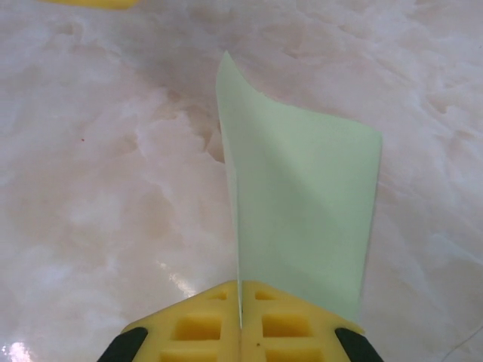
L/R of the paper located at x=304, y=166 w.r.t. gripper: right
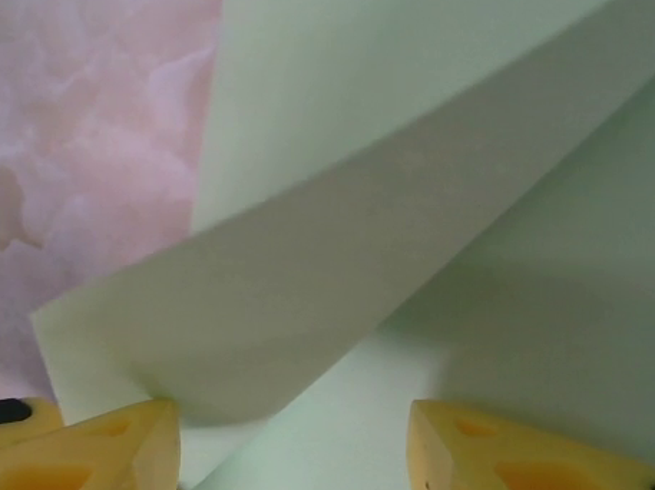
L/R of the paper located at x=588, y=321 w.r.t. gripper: right
